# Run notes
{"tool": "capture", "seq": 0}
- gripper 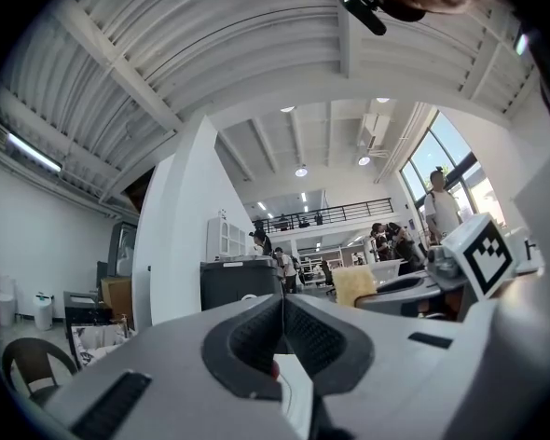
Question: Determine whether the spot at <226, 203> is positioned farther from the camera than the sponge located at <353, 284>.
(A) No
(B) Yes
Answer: (B) Yes

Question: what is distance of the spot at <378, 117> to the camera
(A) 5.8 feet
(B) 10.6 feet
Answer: (B) 10.6 feet

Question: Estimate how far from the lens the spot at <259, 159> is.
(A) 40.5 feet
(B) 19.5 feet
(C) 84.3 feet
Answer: (B) 19.5 feet

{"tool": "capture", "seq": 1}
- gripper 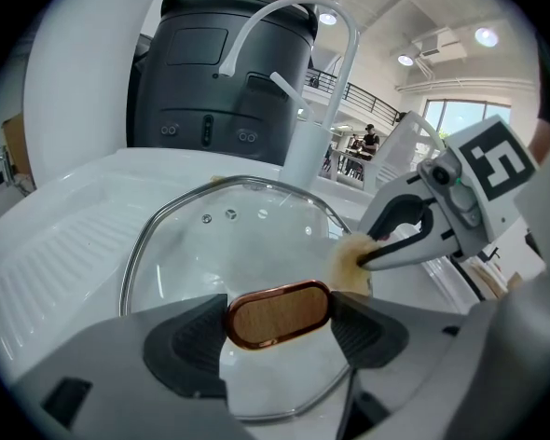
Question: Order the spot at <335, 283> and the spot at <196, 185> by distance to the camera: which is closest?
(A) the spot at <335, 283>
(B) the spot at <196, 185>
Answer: (A) the spot at <335, 283>

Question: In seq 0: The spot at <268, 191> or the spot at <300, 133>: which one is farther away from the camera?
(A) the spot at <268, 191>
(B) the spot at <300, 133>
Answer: (A) the spot at <268, 191>

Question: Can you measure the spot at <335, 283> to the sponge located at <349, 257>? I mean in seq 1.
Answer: 0.1 feet

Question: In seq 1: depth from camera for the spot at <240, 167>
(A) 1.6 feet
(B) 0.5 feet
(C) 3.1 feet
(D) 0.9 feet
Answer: (D) 0.9 feet

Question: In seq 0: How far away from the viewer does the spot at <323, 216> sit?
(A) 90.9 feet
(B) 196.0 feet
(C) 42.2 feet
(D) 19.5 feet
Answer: (D) 19.5 feet

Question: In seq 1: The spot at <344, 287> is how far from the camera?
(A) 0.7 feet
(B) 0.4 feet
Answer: (B) 0.4 feet

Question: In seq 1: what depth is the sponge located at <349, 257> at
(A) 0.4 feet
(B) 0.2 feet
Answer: (A) 0.4 feet

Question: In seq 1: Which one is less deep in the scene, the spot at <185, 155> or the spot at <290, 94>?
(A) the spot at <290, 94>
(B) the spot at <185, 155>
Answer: (A) the spot at <290, 94>

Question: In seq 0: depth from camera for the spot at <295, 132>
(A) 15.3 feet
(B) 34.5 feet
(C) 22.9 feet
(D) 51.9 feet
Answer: (A) 15.3 feet

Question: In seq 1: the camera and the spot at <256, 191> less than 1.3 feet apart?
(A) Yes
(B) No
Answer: (A) Yes

